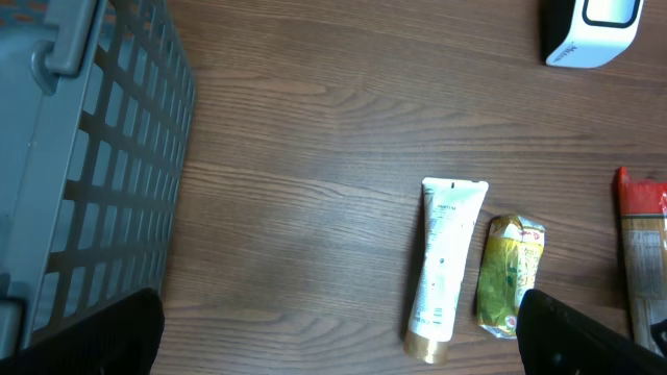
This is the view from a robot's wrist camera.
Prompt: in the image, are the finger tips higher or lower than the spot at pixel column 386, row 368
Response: higher

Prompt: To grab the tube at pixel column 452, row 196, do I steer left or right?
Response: right

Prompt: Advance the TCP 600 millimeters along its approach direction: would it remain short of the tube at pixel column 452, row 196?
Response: no

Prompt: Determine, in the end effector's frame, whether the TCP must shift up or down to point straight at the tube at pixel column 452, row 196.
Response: down

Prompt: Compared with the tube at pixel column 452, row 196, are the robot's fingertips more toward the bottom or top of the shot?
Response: bottom

